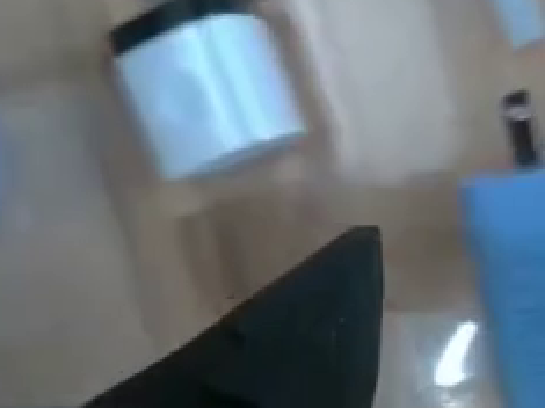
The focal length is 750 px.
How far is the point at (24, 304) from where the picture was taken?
Along the camera's viewing axis, the point at (24, 304) is 8.5 inches out.

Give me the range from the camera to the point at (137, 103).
The scene depth at the point at (137, 103) is 6.6 inches.

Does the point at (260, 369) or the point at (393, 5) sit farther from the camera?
Of the two, the point at (260, 369) and the point at (393, 5), the farther is the point at (393, 5).

